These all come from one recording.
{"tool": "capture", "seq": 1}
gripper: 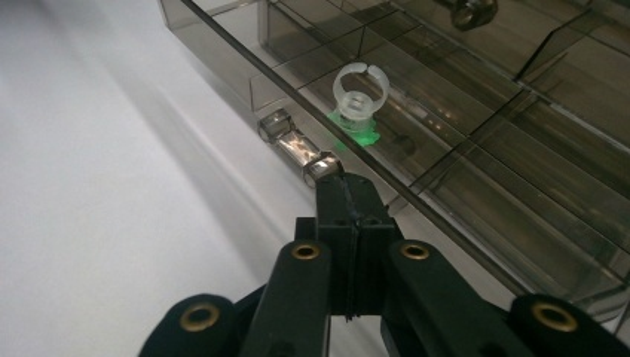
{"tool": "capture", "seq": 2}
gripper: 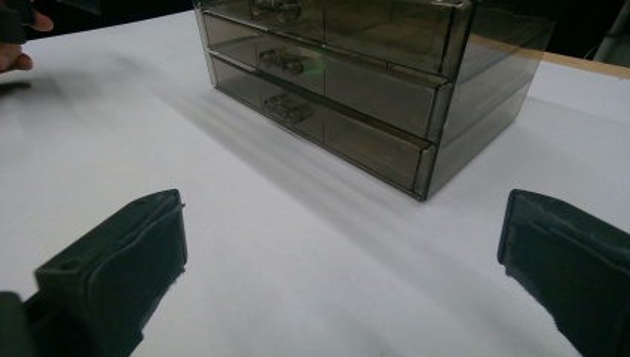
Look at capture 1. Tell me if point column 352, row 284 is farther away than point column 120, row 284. no
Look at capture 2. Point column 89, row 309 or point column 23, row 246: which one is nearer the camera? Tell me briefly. Point column 89, row 309 is closest.
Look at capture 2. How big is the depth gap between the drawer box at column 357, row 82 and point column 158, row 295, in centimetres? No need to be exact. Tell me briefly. Approximately 10 cm.
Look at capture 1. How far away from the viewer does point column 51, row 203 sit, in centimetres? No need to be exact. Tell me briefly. 14 cm, roughly.
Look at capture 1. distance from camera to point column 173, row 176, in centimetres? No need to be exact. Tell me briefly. It's 15 cm away.
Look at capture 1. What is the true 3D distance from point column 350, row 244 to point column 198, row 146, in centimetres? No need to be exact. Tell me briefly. approx 12 cm
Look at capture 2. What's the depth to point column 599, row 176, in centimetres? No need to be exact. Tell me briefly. It's 19 cm away.
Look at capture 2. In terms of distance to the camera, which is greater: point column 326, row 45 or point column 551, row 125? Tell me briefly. Point column 551, row 125, I'd say.
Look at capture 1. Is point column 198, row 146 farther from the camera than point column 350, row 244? yes
